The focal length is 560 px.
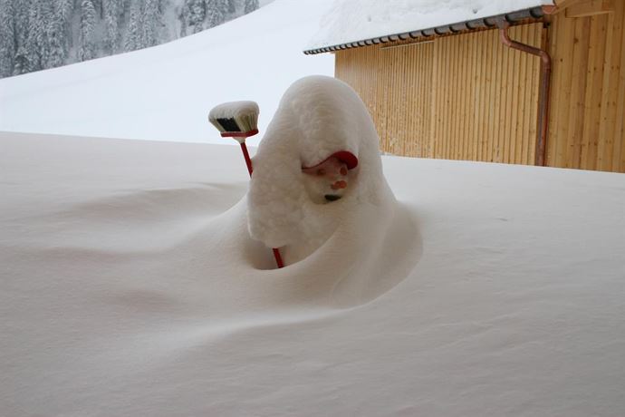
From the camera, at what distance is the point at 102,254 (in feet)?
5.25

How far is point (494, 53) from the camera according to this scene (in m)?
6.20

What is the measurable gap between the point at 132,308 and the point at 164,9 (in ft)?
123

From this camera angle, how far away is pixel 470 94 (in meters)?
6.61

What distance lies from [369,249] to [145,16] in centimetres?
3386

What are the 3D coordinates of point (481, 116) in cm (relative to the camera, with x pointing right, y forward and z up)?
(194, 642, 106)

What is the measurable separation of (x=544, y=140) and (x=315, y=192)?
15.0 ft

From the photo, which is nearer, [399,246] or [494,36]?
[399,246]

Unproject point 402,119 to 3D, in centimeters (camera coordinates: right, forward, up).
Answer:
(131, 808, 129)

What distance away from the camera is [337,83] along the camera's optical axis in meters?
1.77

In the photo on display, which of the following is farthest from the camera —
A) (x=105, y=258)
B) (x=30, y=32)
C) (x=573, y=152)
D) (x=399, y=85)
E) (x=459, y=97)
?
(x=30, y=32)

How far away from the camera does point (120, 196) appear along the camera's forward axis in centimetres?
216

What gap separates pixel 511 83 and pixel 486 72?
1.36 feet

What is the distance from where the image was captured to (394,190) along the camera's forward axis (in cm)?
253

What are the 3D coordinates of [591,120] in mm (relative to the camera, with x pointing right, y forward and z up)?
(2562, 5129, 812)

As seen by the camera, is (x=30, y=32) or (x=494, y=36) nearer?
(x=494, y=36)

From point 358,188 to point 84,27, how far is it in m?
33.2

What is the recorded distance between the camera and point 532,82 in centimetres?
573

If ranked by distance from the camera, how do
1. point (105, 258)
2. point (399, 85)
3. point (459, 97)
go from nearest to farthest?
point (105, 258)
point (459, 97)
point (399, 85)

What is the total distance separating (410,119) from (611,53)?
3.19 meters

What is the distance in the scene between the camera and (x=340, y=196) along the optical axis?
1.67m

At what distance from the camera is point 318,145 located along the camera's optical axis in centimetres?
160
